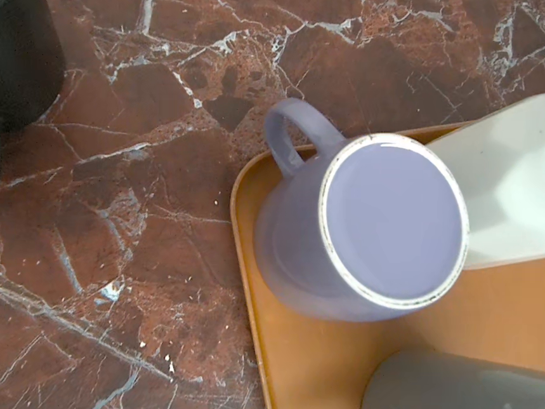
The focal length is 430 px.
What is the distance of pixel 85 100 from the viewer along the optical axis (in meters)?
0.25

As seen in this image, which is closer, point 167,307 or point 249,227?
point 167,307

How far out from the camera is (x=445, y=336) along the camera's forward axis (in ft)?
0.95

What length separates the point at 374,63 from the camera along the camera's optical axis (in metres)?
0.32

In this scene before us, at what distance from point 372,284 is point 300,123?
0.270 ft

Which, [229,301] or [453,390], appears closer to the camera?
[453,390]

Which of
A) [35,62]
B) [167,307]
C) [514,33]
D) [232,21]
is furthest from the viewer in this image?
[514,33]

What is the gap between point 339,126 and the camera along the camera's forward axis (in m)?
0.30

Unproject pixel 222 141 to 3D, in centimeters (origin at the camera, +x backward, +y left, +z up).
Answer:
(-27.2, 3.3, 3.8)

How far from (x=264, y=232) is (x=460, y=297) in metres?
0.15

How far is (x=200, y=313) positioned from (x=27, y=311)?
9.4 cm

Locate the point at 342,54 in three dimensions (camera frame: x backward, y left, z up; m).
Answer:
(-0.313, -0.049, 0.102)

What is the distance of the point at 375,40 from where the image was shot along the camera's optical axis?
324 millimetres

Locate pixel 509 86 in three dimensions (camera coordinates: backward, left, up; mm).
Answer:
(-353, -185, 88)

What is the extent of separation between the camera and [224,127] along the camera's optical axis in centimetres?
27.5

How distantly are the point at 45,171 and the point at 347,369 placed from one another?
0.21 meters

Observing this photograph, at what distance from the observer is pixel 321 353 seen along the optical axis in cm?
26.2

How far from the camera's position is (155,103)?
264mm

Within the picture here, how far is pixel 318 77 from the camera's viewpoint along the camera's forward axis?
0.30 m

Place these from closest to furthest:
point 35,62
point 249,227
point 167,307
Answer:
1. point 35,62
2. point 167,307
3. point 249,227

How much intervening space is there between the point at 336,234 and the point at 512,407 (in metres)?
0.09

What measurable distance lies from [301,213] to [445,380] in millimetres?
107
